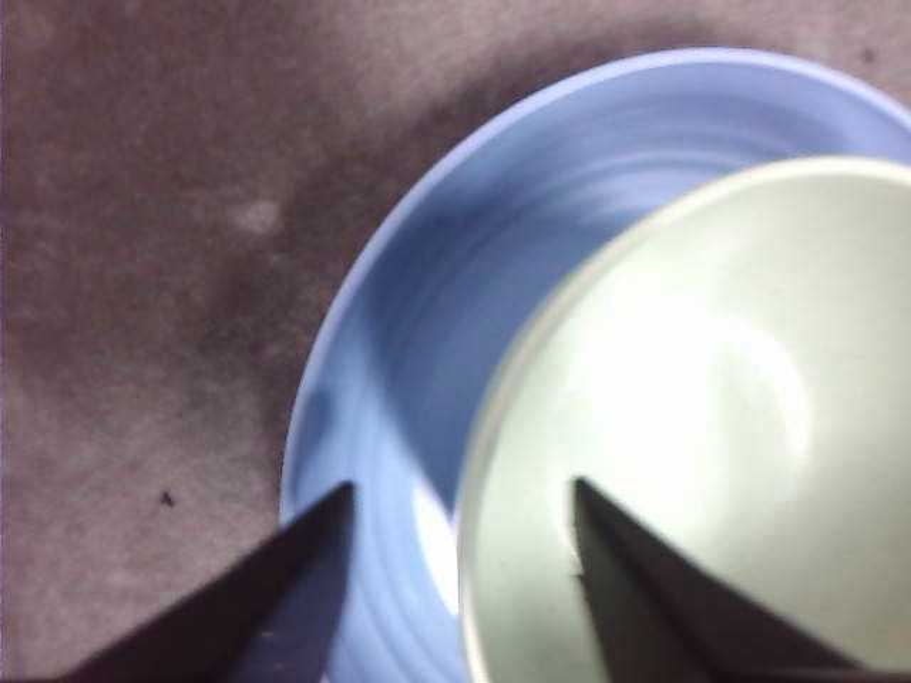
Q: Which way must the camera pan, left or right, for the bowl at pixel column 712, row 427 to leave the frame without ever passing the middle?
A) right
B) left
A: B
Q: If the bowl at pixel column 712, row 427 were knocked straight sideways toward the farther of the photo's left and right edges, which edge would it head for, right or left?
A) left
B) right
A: A
